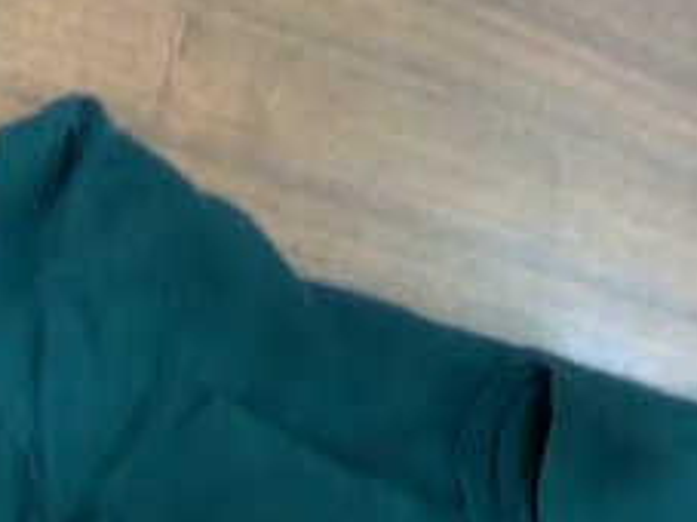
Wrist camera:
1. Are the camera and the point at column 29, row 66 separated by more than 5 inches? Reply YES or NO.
YES.
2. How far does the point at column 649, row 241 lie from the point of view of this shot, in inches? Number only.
17.5
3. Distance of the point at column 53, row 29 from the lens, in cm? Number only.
30.6
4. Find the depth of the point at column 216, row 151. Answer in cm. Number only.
33.4
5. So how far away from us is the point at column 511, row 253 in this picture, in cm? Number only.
40.1
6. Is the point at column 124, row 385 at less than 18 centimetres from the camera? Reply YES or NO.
NO.
